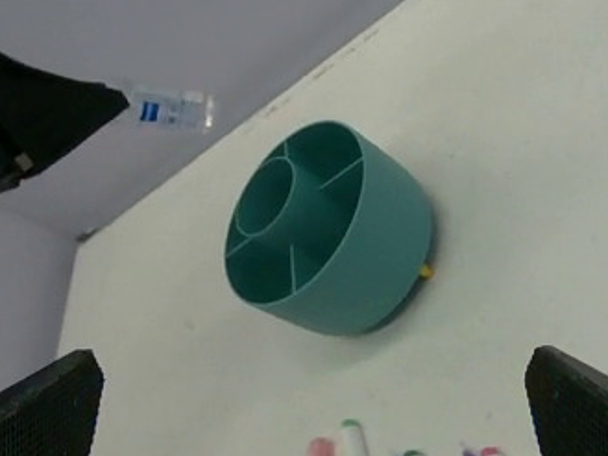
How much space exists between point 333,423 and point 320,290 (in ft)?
0.396

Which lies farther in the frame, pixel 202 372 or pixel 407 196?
pixel 202 372

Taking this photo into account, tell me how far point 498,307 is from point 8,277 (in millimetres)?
767

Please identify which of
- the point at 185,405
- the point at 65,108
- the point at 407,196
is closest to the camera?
the point at 65,108

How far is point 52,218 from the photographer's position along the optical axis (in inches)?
42.73

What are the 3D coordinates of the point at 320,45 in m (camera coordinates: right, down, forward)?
(0.019, -0.200, 0.810)

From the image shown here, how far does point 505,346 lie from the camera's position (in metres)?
0.460

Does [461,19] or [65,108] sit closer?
[65,108]

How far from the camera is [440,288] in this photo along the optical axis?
1.707 ft

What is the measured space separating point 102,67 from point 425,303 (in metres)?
0.506

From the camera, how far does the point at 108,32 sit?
0.800 meters

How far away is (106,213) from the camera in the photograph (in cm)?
106.9

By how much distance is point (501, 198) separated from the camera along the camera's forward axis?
1.688 ft

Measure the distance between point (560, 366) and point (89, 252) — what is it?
964mm

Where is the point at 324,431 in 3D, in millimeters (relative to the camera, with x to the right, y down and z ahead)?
(15, 154, 543)

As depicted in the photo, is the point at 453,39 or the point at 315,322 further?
the point at 453,39

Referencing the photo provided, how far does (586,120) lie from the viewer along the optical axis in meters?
0.489

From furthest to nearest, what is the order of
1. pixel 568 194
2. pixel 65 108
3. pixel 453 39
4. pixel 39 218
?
pixel 39 218 → pixel 453 39 → pixel 568 194 → pixel 65 108

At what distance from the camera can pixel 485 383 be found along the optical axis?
1.504 ft

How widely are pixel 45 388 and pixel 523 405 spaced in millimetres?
366

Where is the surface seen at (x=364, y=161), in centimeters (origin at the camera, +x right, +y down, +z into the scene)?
(4.1, -4.4, 48.7)

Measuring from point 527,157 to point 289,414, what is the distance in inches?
10.67

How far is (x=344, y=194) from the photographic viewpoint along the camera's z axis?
0.513m
